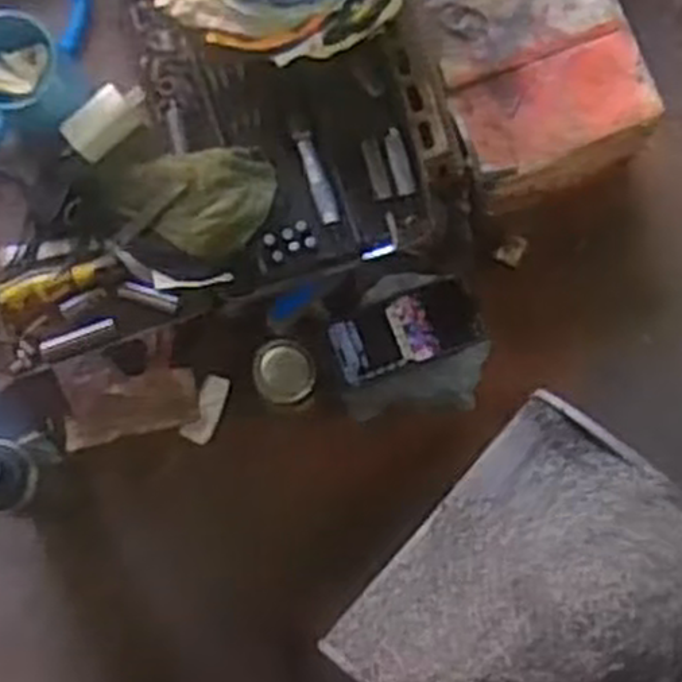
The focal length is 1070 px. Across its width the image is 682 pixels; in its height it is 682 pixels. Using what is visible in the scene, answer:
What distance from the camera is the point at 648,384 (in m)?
1.265

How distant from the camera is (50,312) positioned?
0.958 meters

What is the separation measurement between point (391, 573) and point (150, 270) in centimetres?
34.5

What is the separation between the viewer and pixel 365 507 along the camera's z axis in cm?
125.3

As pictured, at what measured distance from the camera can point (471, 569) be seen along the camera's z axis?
31.51 inches

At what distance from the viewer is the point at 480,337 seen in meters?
1.121

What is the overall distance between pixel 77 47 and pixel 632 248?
0.683m

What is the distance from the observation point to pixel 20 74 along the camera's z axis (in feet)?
3.063

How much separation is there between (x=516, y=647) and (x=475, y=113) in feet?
2.149

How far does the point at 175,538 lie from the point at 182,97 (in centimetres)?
53.4

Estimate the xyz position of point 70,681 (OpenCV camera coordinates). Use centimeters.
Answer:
(-32.0, 40.4, 125.5)

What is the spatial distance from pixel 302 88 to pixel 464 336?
32.0 centimetres

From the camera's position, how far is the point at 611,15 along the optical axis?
47.22 inches

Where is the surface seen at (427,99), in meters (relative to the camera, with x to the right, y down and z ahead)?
(0.082, -0.221, 1.015)

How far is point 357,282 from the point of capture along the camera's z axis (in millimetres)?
1167

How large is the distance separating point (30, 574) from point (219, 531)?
0.235 m

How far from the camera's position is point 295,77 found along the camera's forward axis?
960 millimetres

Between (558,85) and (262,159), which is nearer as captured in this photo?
(262,159)

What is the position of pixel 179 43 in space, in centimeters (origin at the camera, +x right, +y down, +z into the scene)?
(-14.3, -26.3, 100.2)

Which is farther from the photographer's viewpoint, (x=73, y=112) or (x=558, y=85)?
(x=558, y=85)
